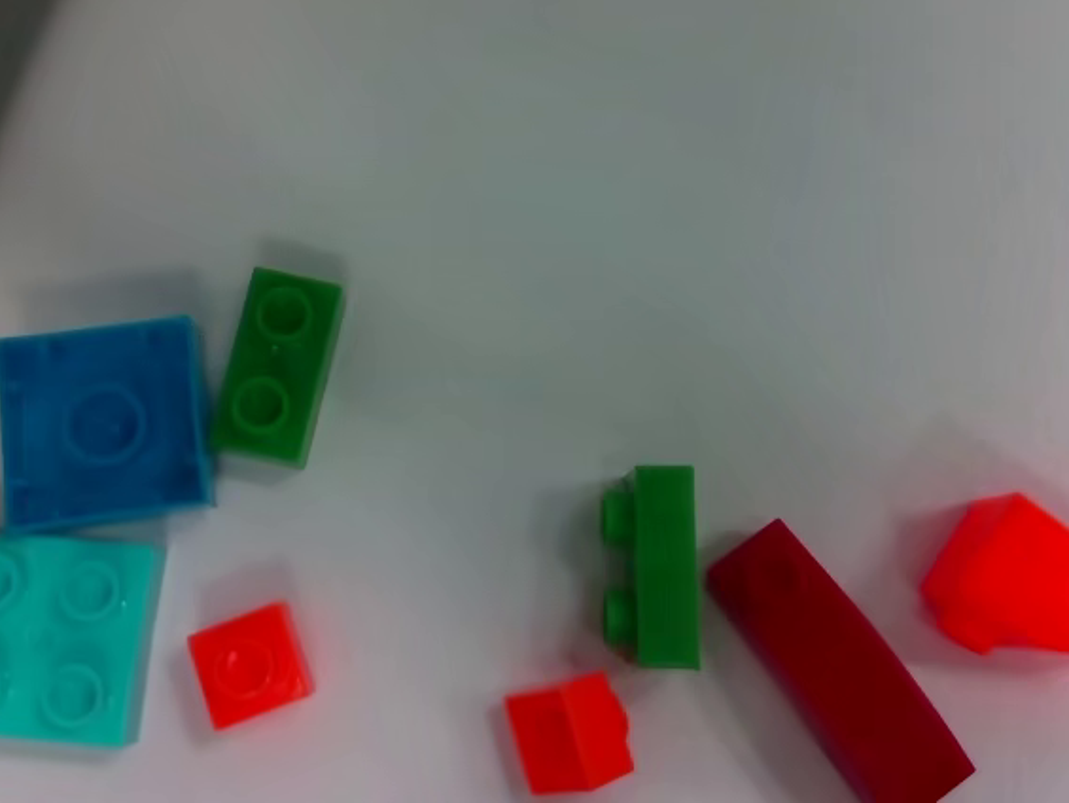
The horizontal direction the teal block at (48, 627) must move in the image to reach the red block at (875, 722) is right.
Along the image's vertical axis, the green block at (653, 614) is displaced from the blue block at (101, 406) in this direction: down.
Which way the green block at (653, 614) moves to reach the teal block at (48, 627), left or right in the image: left.
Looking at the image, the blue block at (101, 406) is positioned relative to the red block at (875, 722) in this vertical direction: up.
